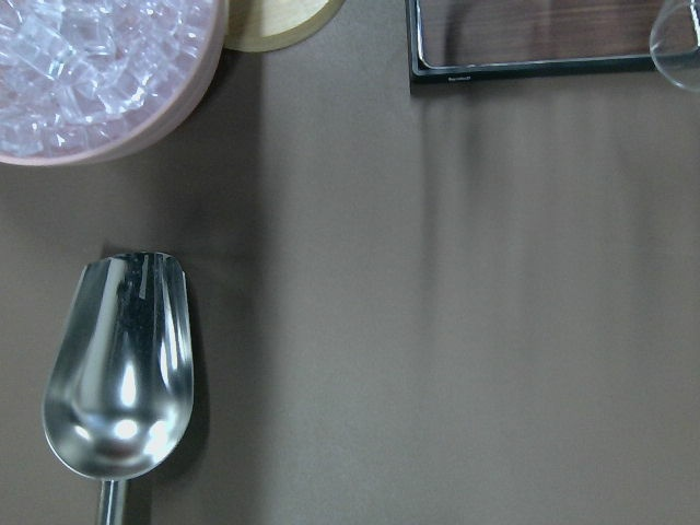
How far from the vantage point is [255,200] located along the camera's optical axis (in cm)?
36.4

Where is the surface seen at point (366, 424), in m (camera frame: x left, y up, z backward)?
(-0.011, -0.117, -0.361)

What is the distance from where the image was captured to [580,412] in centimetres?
35.9

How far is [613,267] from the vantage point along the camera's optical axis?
360 millimetres

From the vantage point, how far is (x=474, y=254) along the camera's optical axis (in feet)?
1.186

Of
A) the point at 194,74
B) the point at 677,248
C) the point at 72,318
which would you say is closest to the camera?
the point at 194,74

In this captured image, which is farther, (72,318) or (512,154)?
(512,154)

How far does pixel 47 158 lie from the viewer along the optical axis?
0.281 metres

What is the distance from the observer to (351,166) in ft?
1.192

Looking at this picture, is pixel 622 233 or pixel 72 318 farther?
pixel 622 233

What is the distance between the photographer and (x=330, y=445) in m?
0.361

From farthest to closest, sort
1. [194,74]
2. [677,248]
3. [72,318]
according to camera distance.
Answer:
1. [677,248]
2. [72,318]
3. [194,74]

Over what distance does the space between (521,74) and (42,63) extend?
31.0 cm

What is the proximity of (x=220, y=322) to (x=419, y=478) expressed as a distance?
181 millimetres

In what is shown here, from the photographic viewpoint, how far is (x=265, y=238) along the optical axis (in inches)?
14.32

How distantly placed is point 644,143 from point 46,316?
1.469ft

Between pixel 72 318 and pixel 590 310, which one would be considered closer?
pixel 72 318

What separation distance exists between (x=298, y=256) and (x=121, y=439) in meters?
0.166

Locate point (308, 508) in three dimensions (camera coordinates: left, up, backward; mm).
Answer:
(30, -177, -361)

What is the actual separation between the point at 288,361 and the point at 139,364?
0.099 m

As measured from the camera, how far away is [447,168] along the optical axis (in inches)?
14.27

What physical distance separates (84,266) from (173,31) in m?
0.179

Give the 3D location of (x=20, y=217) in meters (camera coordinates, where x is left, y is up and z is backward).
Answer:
(0.240, 0.032, -0.366)
